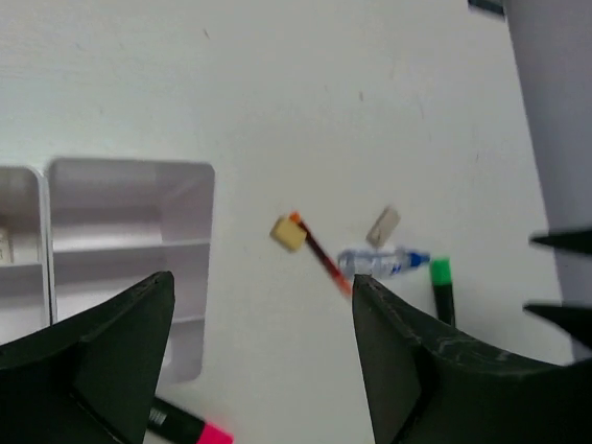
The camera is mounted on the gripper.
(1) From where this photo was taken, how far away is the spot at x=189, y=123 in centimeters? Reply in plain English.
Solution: About 39.5 cm.
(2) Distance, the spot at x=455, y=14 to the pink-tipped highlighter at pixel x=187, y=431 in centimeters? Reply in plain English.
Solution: I get 70.1 cm.
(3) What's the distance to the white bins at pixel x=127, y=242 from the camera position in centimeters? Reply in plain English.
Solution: Its depth is about 34.4 cm.
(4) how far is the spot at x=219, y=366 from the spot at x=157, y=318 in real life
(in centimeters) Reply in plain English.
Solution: The distance is about 26.8 cm.
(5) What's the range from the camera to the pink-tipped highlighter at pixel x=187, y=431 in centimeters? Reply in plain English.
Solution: It's 33.2 cm away.
